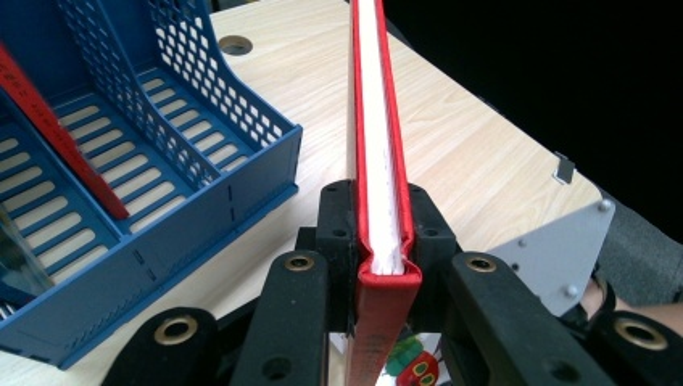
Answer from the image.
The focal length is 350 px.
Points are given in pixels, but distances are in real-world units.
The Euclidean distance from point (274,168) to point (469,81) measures one thousand eighty-five millimetres.
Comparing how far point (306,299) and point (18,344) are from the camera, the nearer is point (306,299).
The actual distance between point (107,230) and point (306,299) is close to three hundred thirty-four millimetres.
